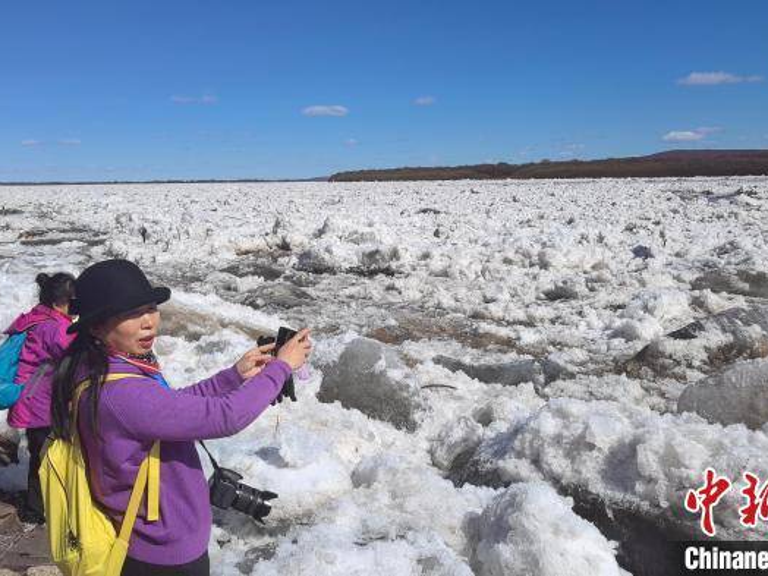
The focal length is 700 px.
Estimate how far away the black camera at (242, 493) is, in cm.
238.3
